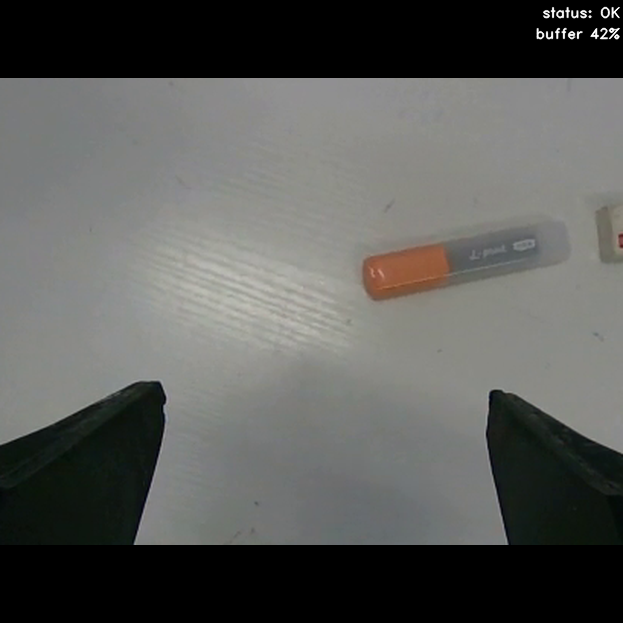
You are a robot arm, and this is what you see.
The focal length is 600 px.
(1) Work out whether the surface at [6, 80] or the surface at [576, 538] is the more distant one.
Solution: the surface at [6, 80]
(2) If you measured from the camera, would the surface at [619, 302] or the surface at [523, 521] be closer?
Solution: the surface at [523, 521]
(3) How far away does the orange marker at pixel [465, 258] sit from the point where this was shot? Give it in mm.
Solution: 326 millimetres
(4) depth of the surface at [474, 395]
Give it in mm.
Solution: 332 millimetres
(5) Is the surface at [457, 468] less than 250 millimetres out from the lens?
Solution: no
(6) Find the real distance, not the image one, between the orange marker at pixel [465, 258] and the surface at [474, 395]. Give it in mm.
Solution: 77 millimetres
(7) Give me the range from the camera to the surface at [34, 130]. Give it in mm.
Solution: 340 millimetres
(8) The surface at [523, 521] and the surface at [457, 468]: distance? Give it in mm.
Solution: 224 millimetres
